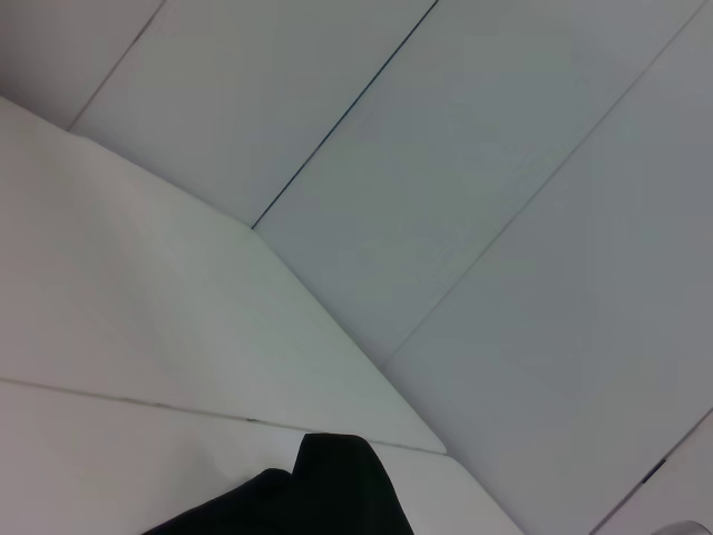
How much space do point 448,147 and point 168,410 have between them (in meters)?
0.711

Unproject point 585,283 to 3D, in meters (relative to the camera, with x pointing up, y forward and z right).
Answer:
(-0.016, 0.930, 0.322)

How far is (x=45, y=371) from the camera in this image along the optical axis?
1.423ft

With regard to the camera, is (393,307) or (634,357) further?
(393,307)

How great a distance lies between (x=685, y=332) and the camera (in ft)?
2.805

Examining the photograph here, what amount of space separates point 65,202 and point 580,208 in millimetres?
667

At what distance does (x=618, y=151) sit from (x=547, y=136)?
10.3 cm

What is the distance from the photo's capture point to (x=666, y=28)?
945 mm

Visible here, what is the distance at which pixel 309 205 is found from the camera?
1185 mm

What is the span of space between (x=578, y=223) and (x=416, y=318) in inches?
10.79

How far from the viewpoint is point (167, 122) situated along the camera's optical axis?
102.3cm

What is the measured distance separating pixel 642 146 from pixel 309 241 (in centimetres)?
53.8

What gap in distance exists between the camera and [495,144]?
3.411 feet

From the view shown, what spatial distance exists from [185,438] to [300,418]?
0.196 m

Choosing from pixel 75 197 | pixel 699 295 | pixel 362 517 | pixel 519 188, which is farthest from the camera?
pixel 519 188

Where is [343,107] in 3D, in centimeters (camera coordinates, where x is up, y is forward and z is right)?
(28.5, 117.7, -0.9)

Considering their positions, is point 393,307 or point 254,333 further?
point 393,307

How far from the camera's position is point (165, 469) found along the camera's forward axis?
439 mm

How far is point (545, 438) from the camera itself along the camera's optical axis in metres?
0.910

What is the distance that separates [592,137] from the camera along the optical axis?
0.968 meters

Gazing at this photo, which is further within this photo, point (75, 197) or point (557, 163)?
point (557, 163)

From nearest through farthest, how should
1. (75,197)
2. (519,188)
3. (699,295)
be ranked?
(75,197) < (699,295) < (519,188)

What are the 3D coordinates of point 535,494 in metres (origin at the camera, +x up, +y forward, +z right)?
(-0.293, 0.900, 0.245)
